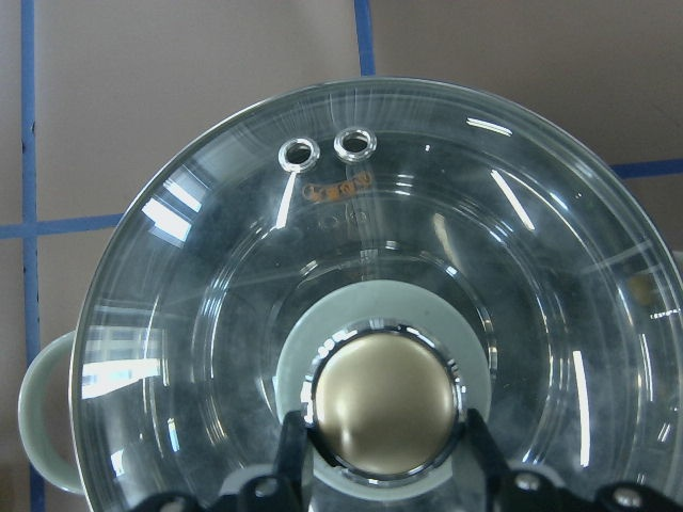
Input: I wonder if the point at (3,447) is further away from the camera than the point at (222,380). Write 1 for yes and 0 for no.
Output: 1
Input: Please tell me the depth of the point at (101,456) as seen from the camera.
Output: 18.3 cm
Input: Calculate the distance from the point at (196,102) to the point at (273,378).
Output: 23.0 cm
